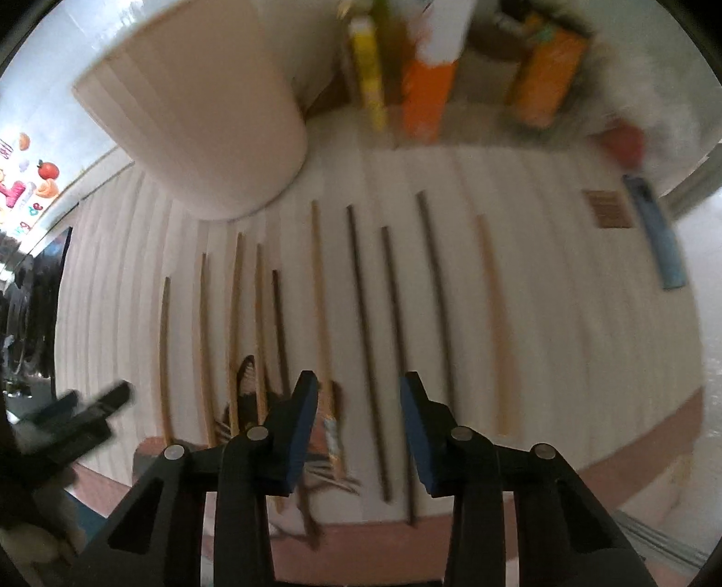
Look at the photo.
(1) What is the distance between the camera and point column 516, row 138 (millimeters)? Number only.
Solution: 205
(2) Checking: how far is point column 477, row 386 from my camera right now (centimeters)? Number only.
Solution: 16.4
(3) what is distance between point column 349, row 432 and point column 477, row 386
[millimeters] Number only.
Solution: 87
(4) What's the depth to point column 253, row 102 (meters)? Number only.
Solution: 0.157
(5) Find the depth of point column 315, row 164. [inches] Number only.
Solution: 8.4
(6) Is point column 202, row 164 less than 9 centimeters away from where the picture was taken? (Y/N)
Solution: N
